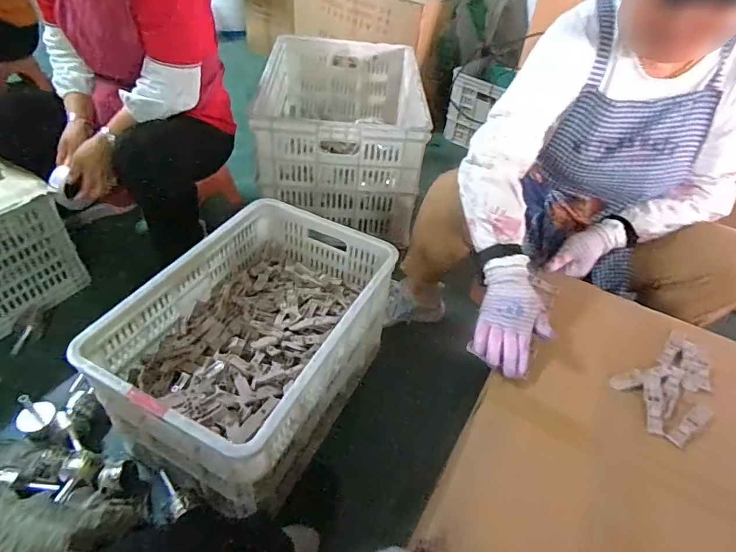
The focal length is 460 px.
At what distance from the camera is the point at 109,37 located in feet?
3.427

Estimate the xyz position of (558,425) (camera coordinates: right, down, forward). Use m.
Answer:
(0.274, 0.215, 0.666)

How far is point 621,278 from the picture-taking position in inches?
38.22

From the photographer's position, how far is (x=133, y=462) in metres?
0.884

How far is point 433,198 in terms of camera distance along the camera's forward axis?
948mm

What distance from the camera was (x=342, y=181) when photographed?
1.309 metres

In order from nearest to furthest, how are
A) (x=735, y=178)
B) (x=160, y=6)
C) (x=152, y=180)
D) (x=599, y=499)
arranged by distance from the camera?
(x=599, y=499), (x=735, y=178), (x=160, y=6), (x=152, y=180)

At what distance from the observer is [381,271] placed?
36.87 inches

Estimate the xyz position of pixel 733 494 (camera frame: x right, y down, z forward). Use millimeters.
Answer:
(470, 281, 595)

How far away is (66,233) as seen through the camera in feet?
3.827

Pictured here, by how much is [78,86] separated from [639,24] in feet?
3.929

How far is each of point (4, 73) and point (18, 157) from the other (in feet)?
3.756

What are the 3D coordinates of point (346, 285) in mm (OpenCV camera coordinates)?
(-52, 23, 1109)

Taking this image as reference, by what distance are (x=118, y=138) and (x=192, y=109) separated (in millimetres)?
186

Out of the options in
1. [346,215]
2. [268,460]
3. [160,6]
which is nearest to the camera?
[268,460]

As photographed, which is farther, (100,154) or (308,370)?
(100,154)

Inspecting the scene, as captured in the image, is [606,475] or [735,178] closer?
[606,475]

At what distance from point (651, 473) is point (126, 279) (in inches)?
51.41

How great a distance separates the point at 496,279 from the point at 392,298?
16.86 inches

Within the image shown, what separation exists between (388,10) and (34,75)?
1.644 metres

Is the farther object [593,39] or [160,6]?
[160,6]

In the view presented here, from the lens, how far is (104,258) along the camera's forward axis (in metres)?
1.272

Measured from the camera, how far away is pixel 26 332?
1.119 meters
